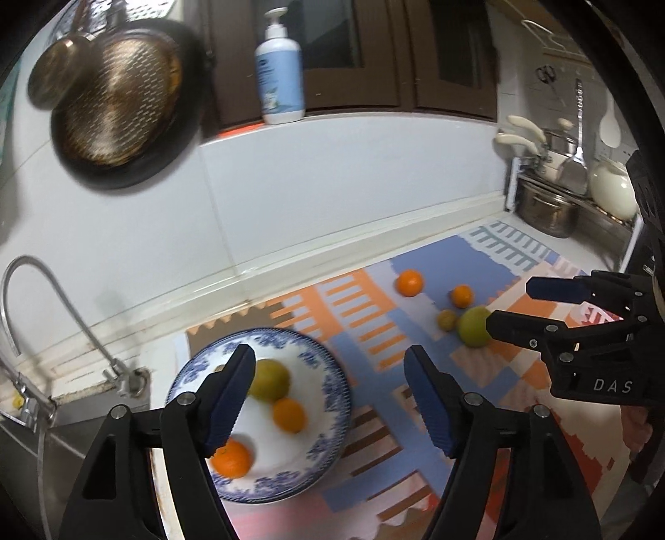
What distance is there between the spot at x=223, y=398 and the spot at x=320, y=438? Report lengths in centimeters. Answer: Approx. 17.0 cm.
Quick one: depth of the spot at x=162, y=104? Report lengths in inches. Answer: Approx. 6.9 in.
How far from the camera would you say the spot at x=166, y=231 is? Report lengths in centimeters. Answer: Approx. 29.2 cm.
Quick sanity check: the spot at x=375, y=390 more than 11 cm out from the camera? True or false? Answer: True.
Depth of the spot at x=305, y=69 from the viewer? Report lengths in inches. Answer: Approx. 12.0 in.
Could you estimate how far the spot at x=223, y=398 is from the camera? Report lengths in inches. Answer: Approx. 3.0 in.
